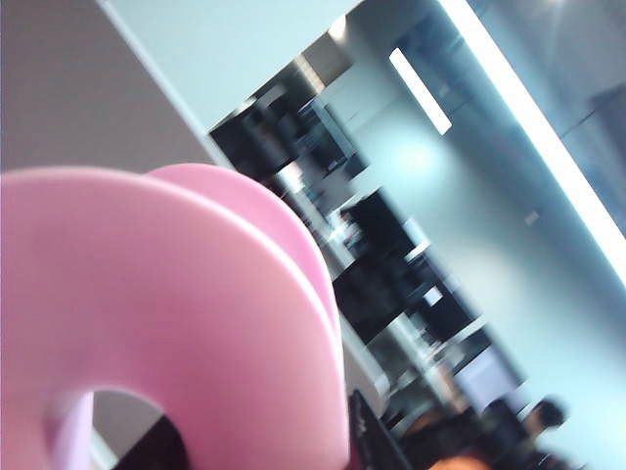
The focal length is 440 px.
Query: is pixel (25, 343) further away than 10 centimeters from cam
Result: Nope.
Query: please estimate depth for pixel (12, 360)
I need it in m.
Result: Roughly 0.080 meters.
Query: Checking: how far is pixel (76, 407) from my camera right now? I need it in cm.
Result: Roughly 8.7 centimeters.
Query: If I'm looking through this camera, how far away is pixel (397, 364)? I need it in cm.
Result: Roughly 324.2 centimeters.
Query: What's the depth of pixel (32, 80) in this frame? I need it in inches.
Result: Roughly 19.4 inches.
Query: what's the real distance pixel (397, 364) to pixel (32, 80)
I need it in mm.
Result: Roughly 3100 millimeters.
